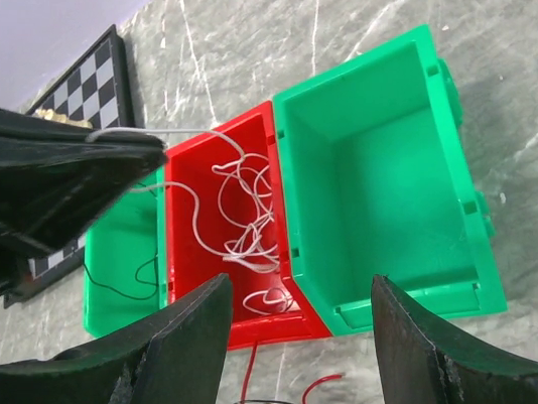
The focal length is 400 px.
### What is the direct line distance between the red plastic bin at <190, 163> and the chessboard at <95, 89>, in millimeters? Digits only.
315

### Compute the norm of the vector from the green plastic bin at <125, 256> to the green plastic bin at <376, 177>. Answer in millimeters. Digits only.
278

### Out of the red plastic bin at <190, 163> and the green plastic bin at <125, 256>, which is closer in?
red plastic bin

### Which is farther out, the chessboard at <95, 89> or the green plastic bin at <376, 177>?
chessboard

